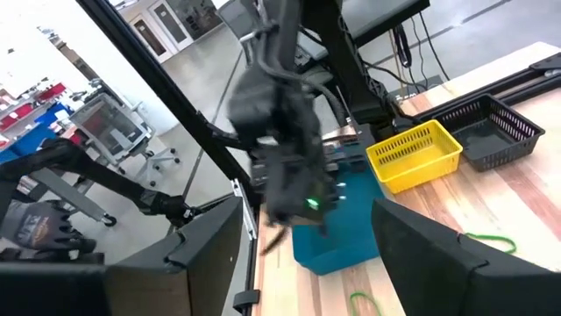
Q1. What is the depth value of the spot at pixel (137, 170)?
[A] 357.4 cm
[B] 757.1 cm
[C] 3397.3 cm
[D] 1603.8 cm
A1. A

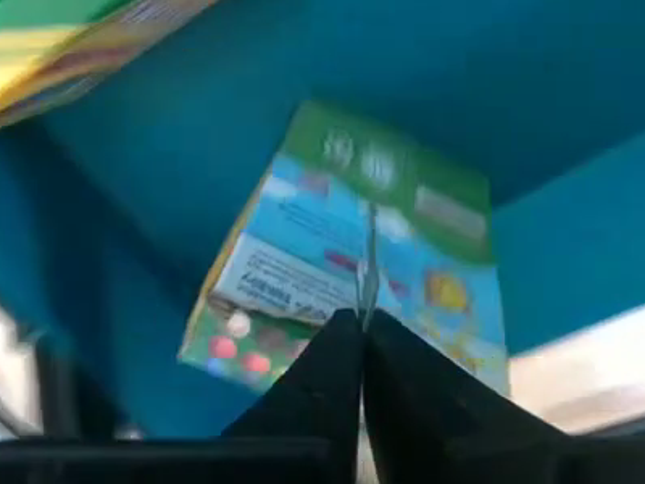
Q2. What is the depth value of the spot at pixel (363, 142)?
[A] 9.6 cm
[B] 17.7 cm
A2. B

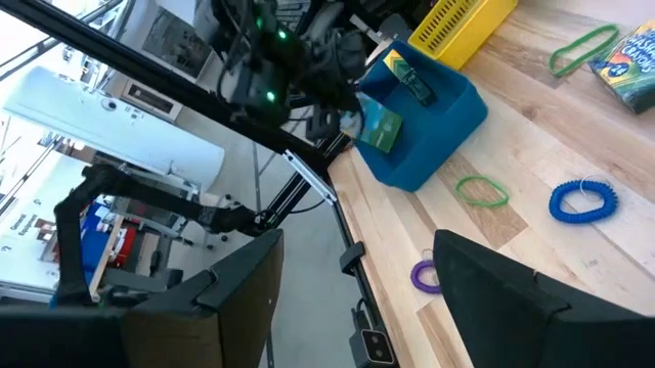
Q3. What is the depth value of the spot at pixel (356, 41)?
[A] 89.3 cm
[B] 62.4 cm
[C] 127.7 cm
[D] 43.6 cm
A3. D

